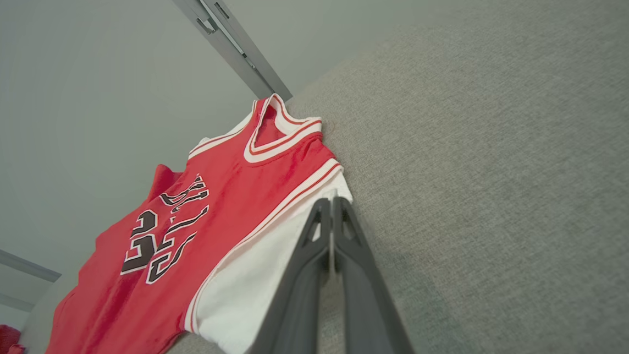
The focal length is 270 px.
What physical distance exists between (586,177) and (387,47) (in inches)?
9.78

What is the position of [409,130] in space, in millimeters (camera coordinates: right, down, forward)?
(69, -34, 196)

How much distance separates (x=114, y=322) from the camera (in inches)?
9.92

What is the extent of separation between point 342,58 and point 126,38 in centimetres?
45.2

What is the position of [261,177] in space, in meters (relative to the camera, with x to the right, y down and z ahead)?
(-0.048, 0.000, 0.250)

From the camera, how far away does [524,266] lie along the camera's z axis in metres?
0.11

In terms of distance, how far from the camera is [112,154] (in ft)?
2.25

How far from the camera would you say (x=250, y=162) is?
0.28 meters

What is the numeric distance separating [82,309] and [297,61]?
0.58 m

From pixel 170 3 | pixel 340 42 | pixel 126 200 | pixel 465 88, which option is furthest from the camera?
pixel 126 200

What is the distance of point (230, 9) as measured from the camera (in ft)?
1.80

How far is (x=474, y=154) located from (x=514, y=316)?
0.290ft

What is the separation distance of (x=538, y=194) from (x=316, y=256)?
0.379ft

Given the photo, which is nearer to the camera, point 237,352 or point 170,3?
point 237,352

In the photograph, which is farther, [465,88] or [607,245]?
[465,88]

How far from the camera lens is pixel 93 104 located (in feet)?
2.01

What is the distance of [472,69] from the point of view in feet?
0.66

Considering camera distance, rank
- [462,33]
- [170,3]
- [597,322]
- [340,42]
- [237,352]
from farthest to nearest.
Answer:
[340,42]
[170,3]
[462,33]
[237,352]
[597,322]

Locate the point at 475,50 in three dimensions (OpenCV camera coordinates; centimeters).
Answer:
(13.1, -10.3, 21.5)

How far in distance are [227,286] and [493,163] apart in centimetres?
17.4

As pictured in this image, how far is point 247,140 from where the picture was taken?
0.33 meters

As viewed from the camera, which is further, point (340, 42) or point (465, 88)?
point (340, 42)

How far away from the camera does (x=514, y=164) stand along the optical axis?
5.44 inches
